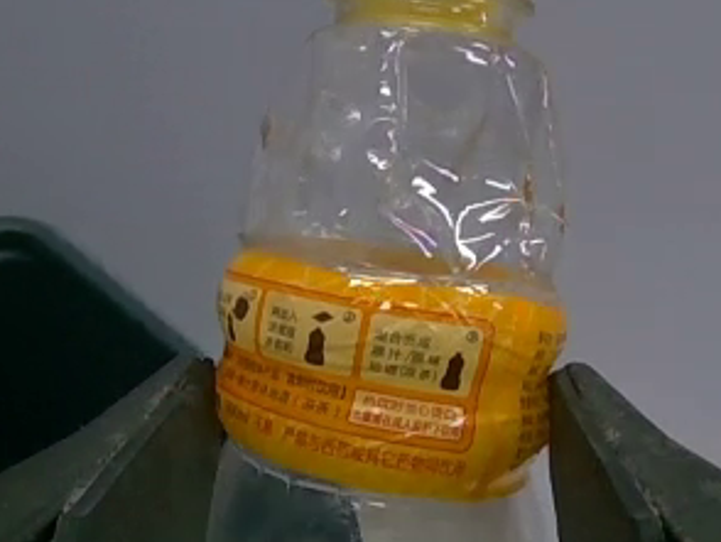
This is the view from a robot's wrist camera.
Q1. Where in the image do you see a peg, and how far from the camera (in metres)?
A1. Can't see any peg

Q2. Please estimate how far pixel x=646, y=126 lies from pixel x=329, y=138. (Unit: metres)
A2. 0.420 metres

